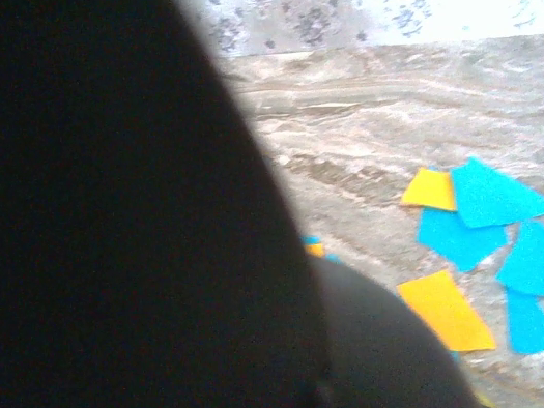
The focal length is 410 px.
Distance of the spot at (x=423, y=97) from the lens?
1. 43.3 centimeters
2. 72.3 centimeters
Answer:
1
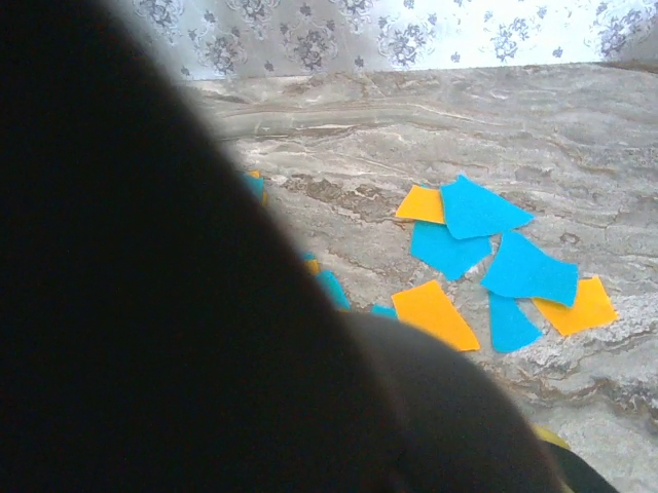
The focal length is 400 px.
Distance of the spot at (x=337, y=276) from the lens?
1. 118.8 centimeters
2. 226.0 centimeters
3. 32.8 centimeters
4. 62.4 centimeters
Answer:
3
